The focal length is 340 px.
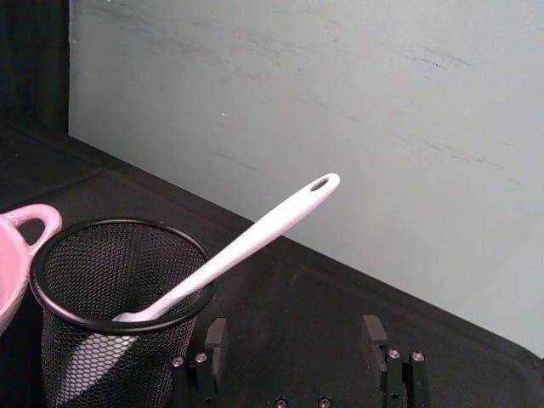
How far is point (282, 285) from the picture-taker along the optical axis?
364mm

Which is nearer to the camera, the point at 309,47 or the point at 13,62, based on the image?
the point at 309,47

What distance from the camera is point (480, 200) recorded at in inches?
24.95

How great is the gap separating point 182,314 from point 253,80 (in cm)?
61.1

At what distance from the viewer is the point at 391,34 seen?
23.01 inches

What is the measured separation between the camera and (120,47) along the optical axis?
752 millimetres

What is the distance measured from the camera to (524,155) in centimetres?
58.6

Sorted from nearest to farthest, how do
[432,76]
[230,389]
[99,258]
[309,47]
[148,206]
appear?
1. [99,258]
2. [230,389]
3. [148,206]
4. [432,76]
5. [309,47]

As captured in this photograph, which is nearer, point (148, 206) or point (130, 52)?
point (148, 206)

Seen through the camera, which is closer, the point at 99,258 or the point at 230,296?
the point at 99,258

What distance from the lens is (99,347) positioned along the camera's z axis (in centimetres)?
15.0

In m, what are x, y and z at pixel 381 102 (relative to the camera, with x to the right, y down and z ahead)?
(0.207, -0.192, 0.628)

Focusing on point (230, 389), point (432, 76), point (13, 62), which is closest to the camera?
point (230, 389)

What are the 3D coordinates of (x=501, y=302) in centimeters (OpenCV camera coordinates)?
(47.9, 20.4, 69.1)

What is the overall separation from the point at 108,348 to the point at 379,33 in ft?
2.072

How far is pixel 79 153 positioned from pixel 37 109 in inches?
19.04

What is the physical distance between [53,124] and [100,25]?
268 mm

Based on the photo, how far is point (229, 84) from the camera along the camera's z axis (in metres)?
0.706

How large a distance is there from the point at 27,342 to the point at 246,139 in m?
0.564

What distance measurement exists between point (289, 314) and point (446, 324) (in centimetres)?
19.3

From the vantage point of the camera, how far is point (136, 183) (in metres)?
0.436

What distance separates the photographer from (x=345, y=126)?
2.173 feet

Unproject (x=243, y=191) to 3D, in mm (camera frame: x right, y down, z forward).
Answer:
(-65, -30, 786)
